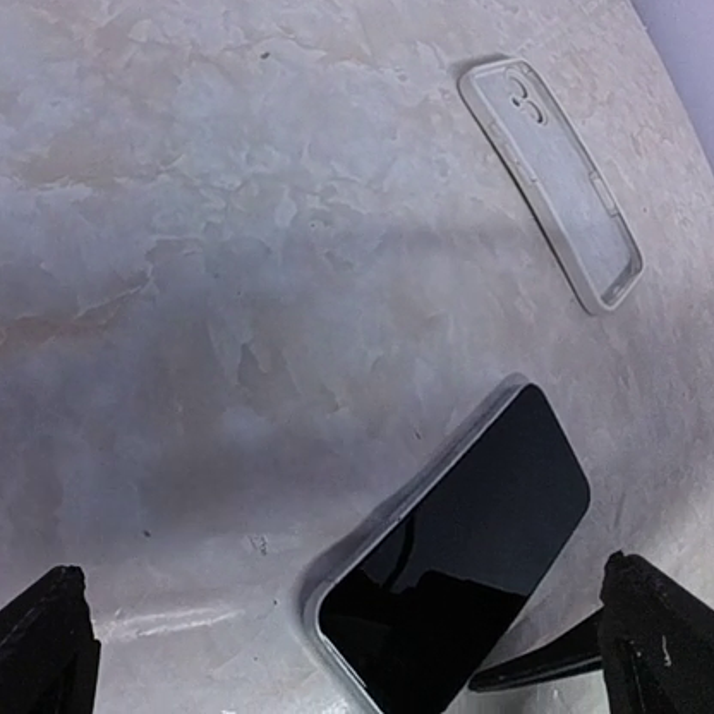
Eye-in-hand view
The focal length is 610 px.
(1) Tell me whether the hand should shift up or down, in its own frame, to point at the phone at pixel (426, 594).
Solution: down
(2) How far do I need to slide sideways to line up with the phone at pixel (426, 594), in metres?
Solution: right by 0.030
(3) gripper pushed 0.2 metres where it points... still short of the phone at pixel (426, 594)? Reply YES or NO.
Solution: NO
